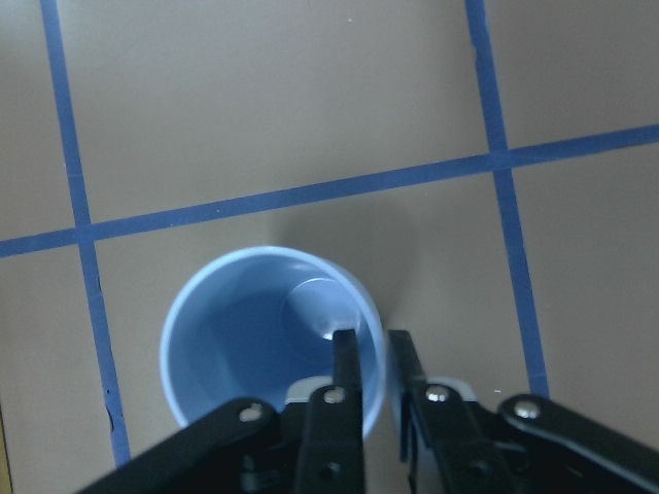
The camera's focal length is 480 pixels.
jaw tip to the pale blue cup @ (258,333) distance - 0.10 metres
